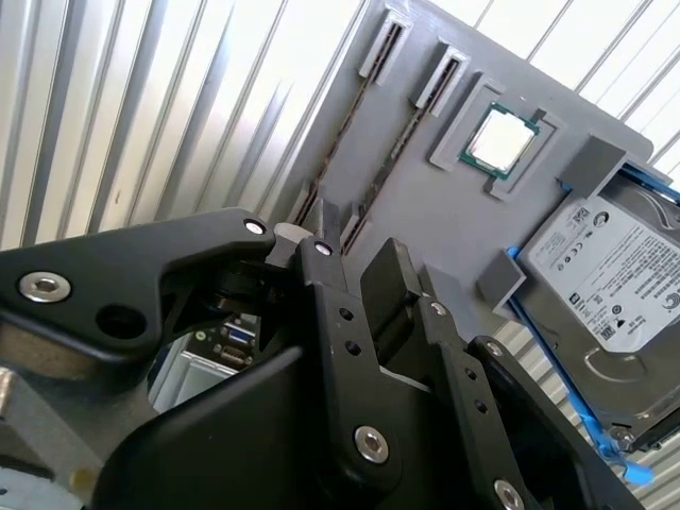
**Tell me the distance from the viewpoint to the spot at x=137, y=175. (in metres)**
0.283 metres

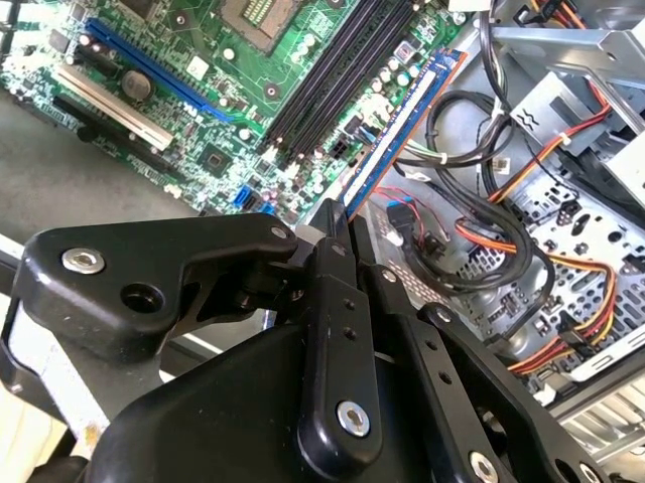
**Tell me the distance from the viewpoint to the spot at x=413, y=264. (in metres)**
0.276 metres

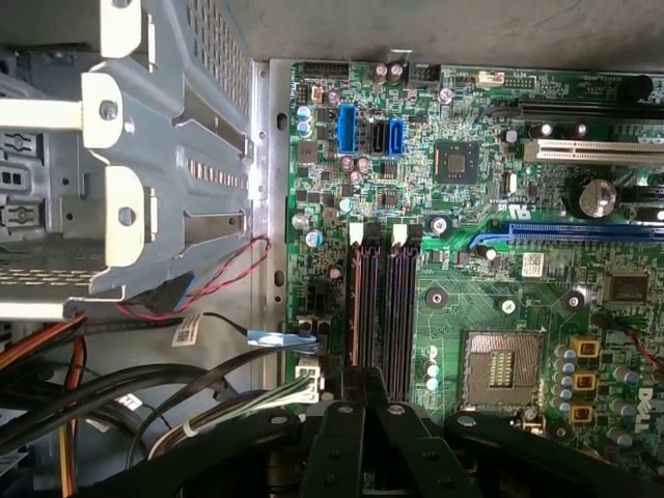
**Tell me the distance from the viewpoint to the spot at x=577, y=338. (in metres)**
0.219 metres

